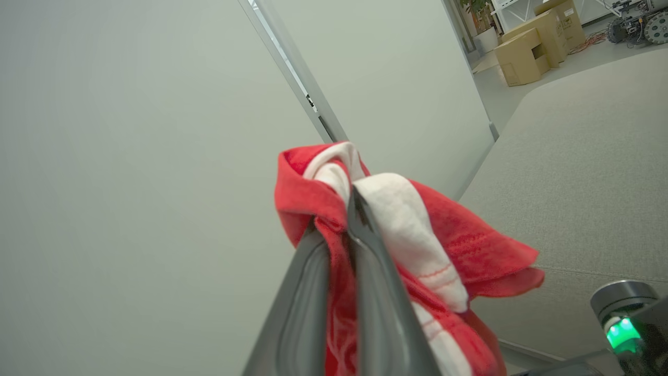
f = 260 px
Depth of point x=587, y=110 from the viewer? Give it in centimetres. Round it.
approximately 70 centimetres
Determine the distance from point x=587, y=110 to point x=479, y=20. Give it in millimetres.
approximately 4277 millimetres
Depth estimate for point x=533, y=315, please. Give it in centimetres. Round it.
approximately 45 centimetres
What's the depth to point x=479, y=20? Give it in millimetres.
approximately 3924 millimetres
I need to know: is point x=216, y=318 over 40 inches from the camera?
no
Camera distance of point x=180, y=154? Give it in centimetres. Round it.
approximately 51 centimetres
